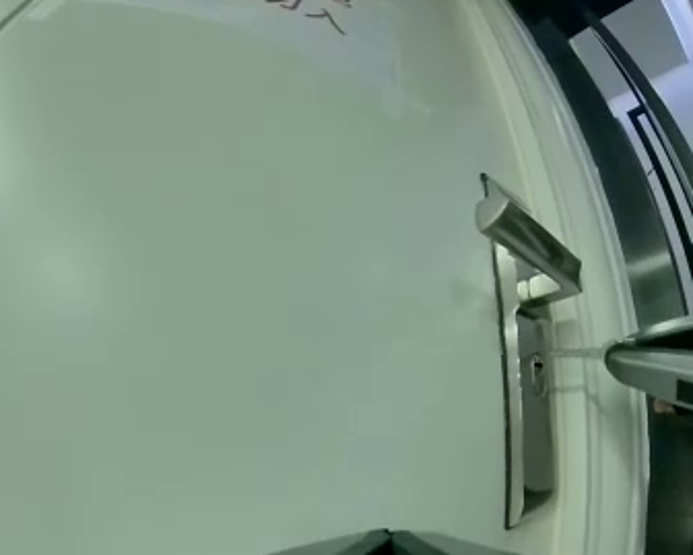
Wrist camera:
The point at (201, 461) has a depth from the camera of 117 millimeters.
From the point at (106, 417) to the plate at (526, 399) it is 278 millimeters.
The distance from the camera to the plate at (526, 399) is 214 millimeters.
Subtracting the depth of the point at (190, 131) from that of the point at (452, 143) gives 130 millimeters.
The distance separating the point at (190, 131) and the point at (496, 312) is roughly 256 millimeters.
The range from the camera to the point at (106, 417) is 109 millimeters.
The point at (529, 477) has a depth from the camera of 188 millimeters.
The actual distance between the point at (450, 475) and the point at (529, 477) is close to 88 millimeters.
